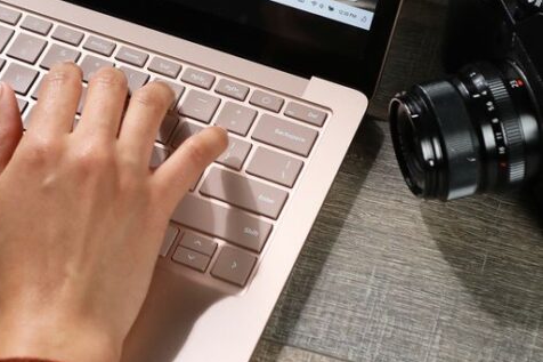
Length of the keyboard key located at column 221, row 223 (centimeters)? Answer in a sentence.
In the real world, the longest dimension of the keyboard key located at column 221, row 223 is about 4.5 cm.
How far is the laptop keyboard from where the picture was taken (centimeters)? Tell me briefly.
The depth at the laptop keyboard is 76.5 cm.
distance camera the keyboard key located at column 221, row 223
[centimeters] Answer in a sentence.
The camera's distance to the keyboard key located at column 221, row 223 comes out to 72.7 cm.
